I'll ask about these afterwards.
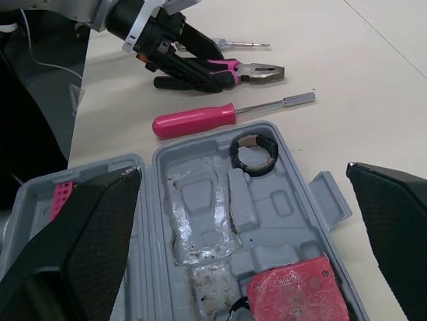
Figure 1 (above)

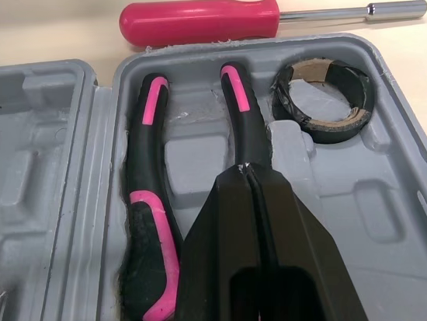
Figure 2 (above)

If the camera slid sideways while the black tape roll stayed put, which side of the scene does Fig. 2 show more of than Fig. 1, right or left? left
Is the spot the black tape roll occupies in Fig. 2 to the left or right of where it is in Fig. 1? right
